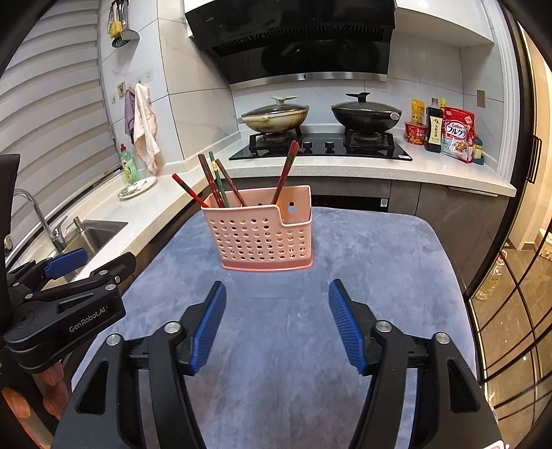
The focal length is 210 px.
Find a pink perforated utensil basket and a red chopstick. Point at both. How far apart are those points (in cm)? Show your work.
Pink perforated utensil basket: pixel (263, 236), depth ≈ 36.7 cm
Red chopstick: pixel (185, 186), depth ≈ 32.3 cm
Gap across the image ≈ 15.1 cm
Depth gap = 36.7 - 32.3 = 4.4 cm
Distance = sqrt(gap across the image^2 + depth gap^2) = sqrt(15.1^2 + 4.4^2) = 15.7 cm
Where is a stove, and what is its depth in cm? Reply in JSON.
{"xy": [380, 145], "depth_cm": 79.3}
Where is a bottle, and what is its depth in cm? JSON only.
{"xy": [432, 142], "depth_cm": 74.8}
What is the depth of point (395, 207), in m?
0.715
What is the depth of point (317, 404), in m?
0.208
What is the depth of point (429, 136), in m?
0.747
